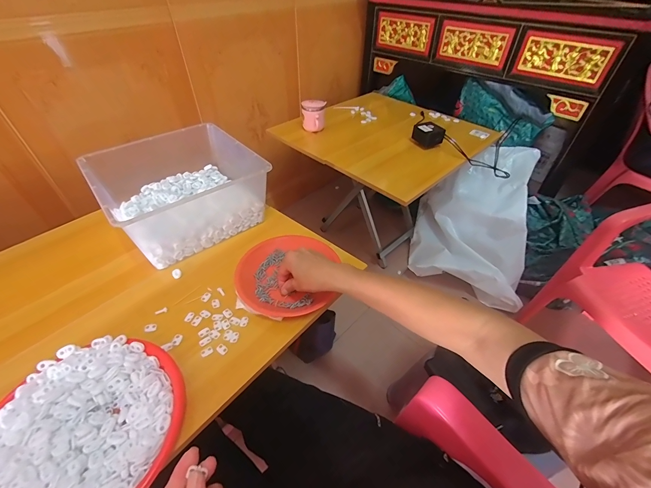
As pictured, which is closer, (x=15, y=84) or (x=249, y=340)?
(x=249, y=340)

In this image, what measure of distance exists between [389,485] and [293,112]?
1.21 meters

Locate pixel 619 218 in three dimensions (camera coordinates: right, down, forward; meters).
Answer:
(0.702, -0.061, 0.717)

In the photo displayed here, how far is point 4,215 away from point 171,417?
0.74 meters

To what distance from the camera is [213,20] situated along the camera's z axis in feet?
2.79

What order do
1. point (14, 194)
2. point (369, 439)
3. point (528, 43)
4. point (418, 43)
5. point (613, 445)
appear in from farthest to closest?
point (418, 43)
point (528, 43)
point (14, 194)
point (369, 439)
point (613, 445)

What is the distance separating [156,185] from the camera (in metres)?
0.71

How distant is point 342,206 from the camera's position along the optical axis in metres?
1.29

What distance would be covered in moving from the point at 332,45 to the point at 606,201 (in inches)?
52.66

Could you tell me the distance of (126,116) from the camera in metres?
0.82

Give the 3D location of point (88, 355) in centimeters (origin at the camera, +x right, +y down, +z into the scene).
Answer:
(-33.2, 15.6, 41.9)

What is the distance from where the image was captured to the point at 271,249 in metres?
0.62

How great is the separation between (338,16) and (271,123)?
0.47m

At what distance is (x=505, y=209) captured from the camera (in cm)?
101.1

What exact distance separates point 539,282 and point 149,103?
134.0cm

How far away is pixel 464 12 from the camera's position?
0.97 metres

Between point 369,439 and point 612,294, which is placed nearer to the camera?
point 369,439

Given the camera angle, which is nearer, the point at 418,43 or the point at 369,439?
the point at 369,439

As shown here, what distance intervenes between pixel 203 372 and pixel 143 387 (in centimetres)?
7.6

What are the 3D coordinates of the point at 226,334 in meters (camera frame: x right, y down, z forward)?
(-0.162, 0.148, 0.490)

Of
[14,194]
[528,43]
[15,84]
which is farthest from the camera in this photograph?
[528,43]

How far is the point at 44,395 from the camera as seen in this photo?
0.38 metres

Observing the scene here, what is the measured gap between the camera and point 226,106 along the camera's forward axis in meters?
1.02
